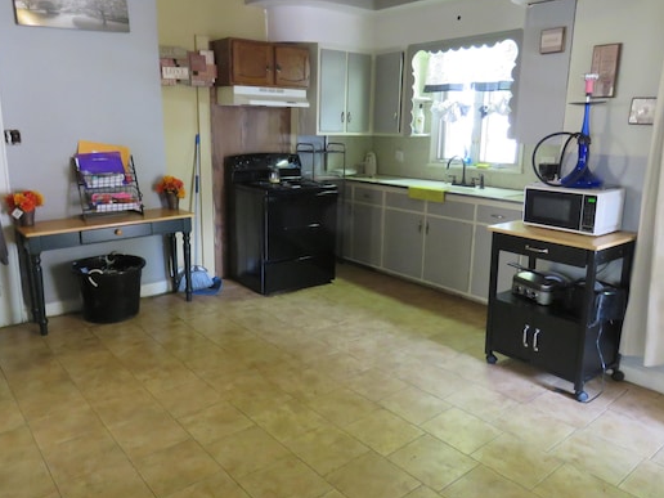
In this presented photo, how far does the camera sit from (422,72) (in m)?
4.97

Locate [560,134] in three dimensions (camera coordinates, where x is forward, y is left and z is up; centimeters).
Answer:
(320, -138, 69)

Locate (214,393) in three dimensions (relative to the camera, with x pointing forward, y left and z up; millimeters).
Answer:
(2925, 656, -799)

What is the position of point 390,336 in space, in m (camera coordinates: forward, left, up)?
(3.74, -0.41, -0.61)

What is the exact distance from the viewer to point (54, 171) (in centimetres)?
377

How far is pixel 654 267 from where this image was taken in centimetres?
287

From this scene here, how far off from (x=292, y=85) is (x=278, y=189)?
1021 millimetres

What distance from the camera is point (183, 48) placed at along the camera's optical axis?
4277 millimetres

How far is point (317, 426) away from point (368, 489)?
0.50 metres

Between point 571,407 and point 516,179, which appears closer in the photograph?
point 571,407

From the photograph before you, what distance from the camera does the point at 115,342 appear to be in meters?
3.53

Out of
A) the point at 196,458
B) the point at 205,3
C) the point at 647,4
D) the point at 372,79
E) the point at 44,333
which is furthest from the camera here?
the point at 372,79

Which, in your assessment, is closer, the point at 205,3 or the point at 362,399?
the point at 362,399

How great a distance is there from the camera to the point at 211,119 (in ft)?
14.9

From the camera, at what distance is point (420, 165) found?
521 centimetres

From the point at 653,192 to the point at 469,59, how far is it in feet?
7.73

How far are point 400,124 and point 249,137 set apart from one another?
1.45 metres

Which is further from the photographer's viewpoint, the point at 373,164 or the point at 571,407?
the point at 373,164

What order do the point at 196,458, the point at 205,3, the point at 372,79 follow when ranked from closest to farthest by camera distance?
the point at 196,458 < the point at 205,3 < the point at 372,79

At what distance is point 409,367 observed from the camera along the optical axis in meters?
3.28

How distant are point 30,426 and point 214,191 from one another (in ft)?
8.48

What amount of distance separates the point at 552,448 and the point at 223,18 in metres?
4.02

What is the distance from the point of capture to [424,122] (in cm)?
505
